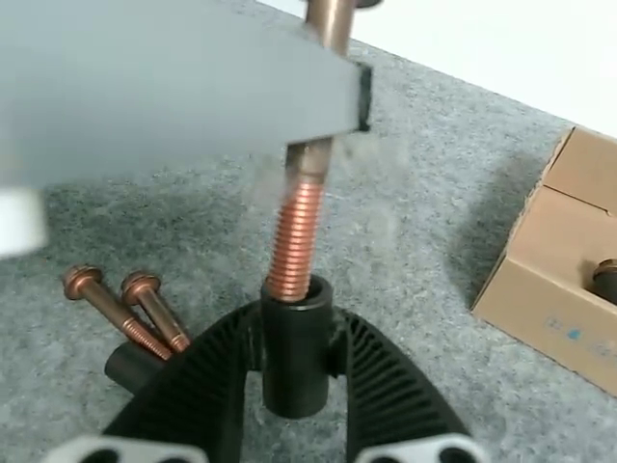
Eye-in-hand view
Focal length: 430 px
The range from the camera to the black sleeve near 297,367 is 10.9 centimetres.
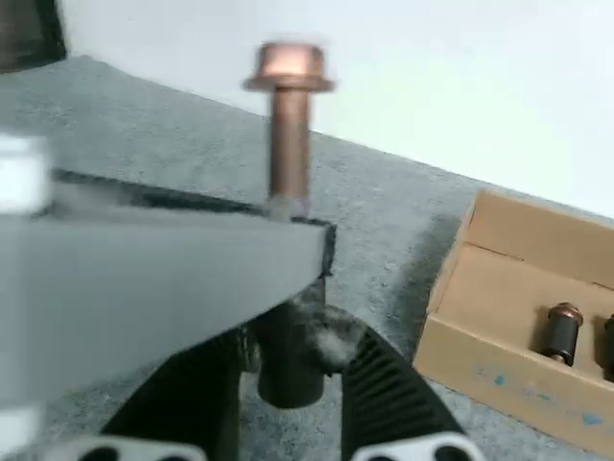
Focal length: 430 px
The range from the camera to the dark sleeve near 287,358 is 10.3 centimetres.
